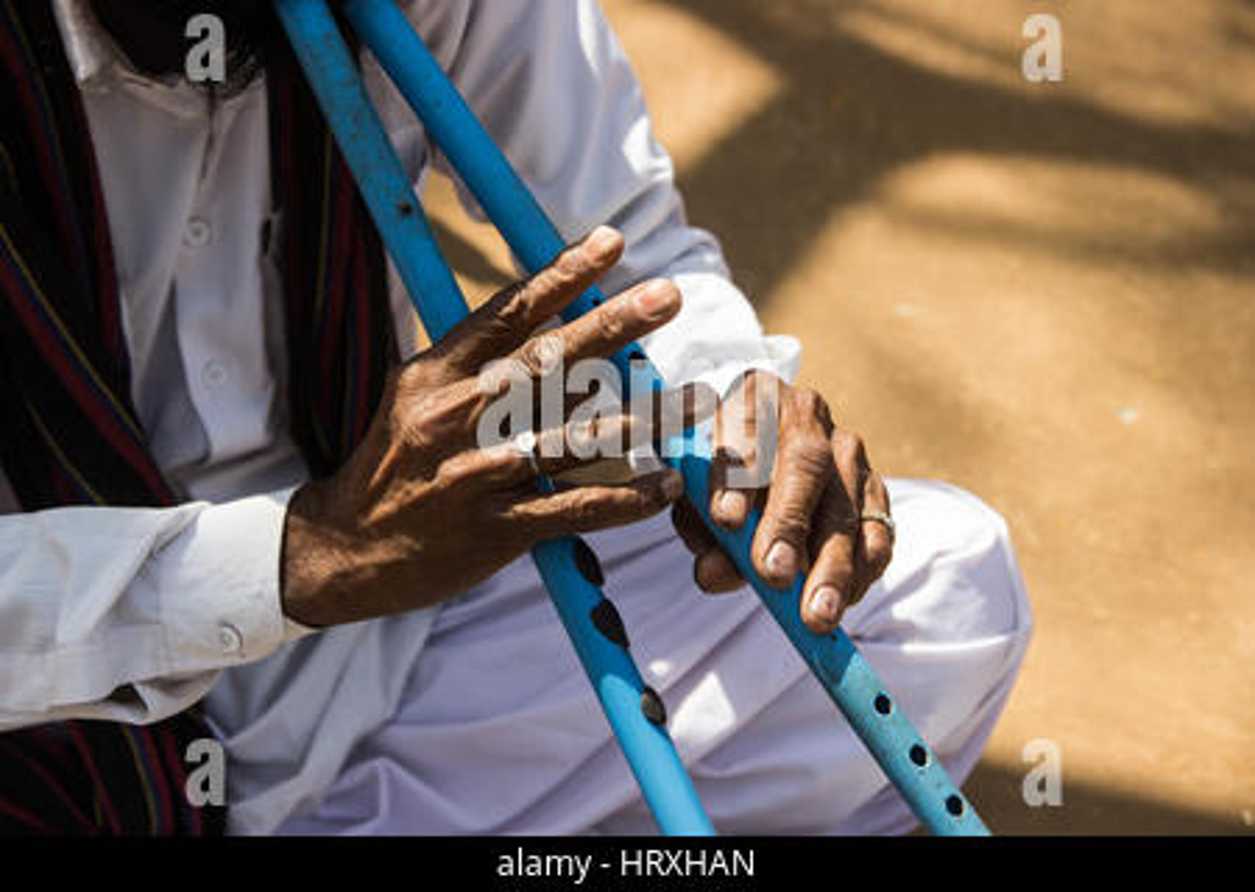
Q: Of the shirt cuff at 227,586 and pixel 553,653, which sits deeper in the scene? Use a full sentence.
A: Of the shirt cuff at 227,586 and pixel 553,653, the one with the larger depth is pixel 553,653.
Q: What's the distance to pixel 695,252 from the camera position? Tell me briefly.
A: Looking through the camera, pixel 695,252 is about 4.4 feet away.
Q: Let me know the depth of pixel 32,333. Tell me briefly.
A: The depth at pixel 32,333 is 3.7 feet.
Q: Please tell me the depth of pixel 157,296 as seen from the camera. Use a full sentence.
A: From where the picture was taken, pixel 157,296 is about 4.0 feet away.
